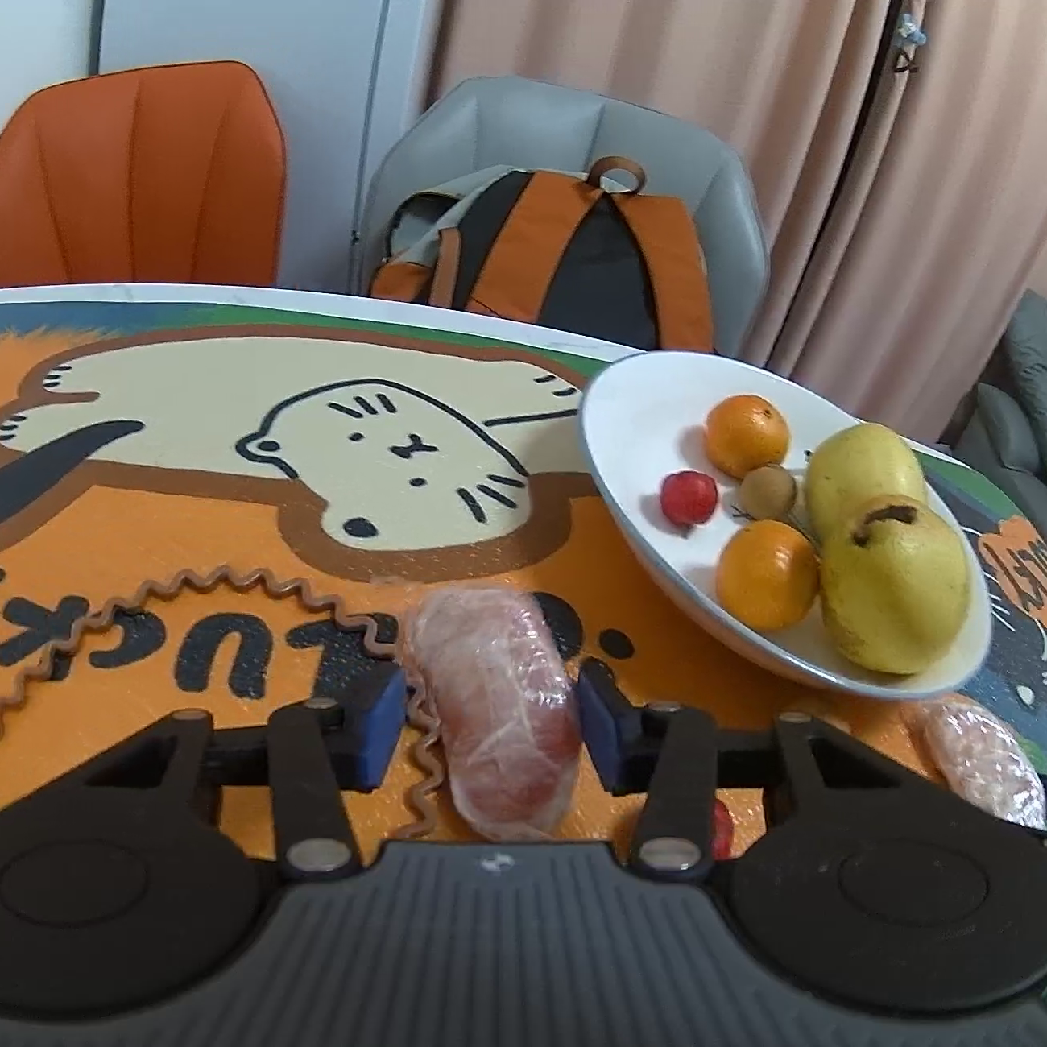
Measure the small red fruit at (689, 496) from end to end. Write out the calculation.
Actual span ≈ 2.3 cm
Opposite edges: (689, 470), (689, 527)
Span in the image = 527 - 470 = 57 px
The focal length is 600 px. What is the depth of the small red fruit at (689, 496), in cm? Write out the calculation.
Depth = focal length × actual span / span in the image = 600 × 2.3 / 57 = 24.2 cm
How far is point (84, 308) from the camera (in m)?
0.307
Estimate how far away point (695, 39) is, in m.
0.926
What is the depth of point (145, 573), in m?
0.183
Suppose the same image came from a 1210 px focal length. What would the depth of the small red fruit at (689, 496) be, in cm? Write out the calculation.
Depth = focal length × actual span / span in the image = 1210 × 2.3 / 57 = 48.8 cm
